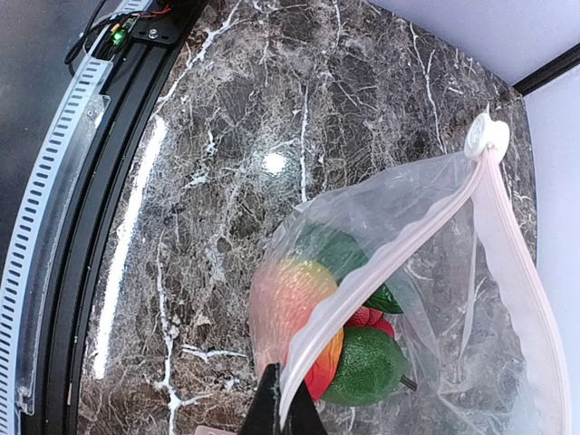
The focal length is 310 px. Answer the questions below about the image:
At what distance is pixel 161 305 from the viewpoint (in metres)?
0.306

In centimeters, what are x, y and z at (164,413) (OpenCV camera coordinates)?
(-13.1, 21.9, 28.3)

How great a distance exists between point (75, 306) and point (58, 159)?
0.569 ft

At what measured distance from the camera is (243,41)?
388 mm

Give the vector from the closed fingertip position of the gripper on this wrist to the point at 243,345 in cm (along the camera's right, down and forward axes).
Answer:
(-4.2, 8.8, 22.6)

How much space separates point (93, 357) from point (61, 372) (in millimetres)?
51

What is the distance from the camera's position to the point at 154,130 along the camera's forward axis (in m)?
0.337

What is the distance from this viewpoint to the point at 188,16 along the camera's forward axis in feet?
1.200

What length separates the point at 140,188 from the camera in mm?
322

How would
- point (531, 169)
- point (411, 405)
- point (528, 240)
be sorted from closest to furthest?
point (411, 405) < point (528, 240) < point (531, 169)

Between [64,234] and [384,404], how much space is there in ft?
1.469

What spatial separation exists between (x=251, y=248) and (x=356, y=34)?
1.264 ft

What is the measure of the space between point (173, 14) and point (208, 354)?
445 mm

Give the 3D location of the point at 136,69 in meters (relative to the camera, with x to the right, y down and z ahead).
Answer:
(-0.189, -0.194, 0.343)

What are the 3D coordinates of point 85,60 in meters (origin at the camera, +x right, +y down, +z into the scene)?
(-0.266, -0.214, 0.326)

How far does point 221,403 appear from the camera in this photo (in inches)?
11.87

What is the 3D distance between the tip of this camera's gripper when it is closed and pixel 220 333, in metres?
0.244

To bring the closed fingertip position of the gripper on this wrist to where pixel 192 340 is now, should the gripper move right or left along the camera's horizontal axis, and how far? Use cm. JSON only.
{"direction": "left", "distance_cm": 9.6}

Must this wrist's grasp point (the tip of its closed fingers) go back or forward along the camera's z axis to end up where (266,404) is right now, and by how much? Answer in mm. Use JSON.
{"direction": "back", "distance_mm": 26}

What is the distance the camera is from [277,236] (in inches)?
13.69

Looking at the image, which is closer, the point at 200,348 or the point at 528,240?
the point at 200,348

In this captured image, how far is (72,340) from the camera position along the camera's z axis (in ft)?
0.896

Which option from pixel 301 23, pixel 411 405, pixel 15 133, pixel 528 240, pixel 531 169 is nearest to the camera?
pixel 15 133

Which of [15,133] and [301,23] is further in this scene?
[301,23]

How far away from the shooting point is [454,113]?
465 millimetres

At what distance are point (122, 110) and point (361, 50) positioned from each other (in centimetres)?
36.6
